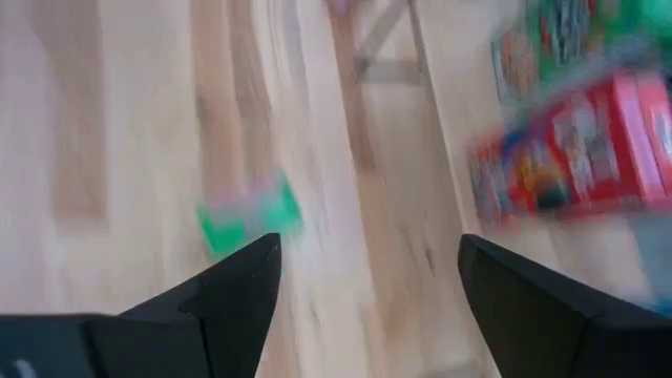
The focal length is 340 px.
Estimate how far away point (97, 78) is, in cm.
35.5
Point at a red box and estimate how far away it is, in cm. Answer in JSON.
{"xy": [580, 166], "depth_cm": 19.9}
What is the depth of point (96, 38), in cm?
36.3
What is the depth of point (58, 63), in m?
0.346
